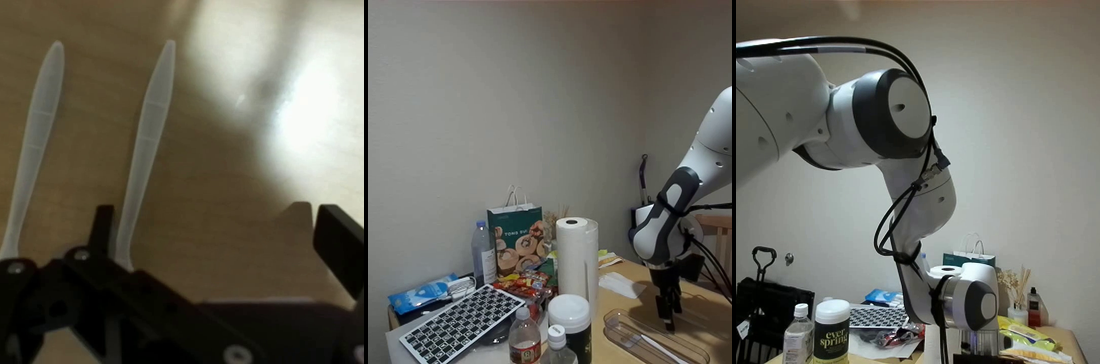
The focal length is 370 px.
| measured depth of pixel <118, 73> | 0.16 m |
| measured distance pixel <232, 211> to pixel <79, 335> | 0.09 m |
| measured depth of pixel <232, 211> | 0.17 m |
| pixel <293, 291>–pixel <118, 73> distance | 0.13 m |
